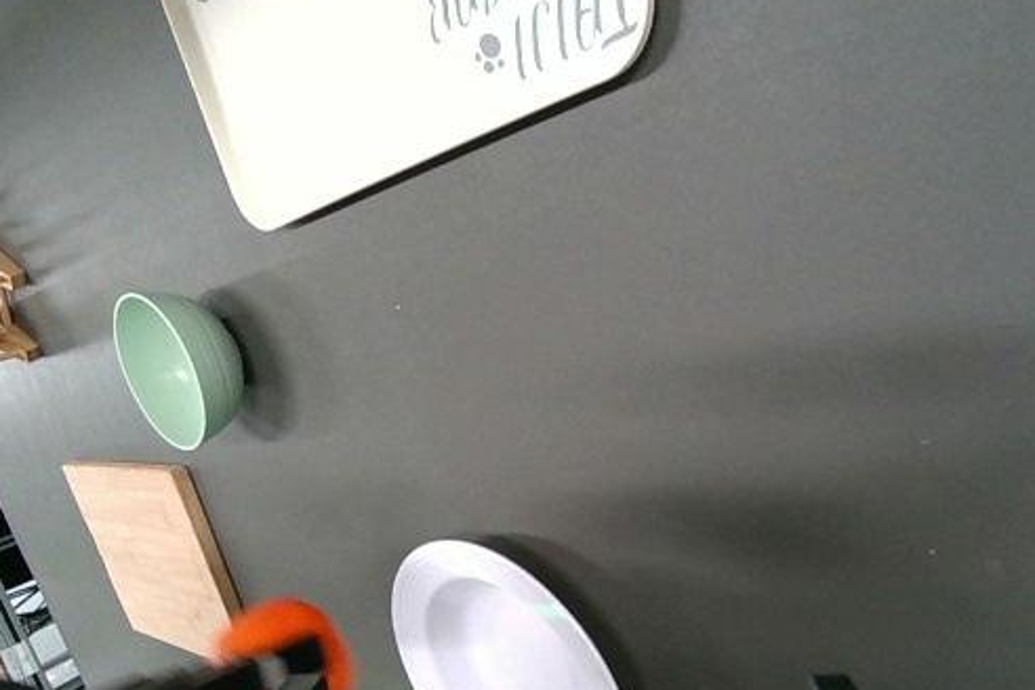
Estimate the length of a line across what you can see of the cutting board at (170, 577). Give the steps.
True span ≈ 23.9 cm
Opposite edges: (122, 462), (202, 653)
Span in pixels = √((202 − 122)² + (653 − 462)²) = 207 px
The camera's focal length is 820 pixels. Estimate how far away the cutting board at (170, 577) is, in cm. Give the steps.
Depth = focal length × true span ÷ span in pixels = 820 × 23.9 ÷ 207 = 94.7 cm
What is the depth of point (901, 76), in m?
0.306
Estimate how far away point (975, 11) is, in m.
0.285
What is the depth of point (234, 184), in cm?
58.3
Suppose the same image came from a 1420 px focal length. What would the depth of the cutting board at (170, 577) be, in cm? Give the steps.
Depth = focal length × true span ÷ span in pixels = 1420 × 23.9 ÷ 207 = 164.0 cm
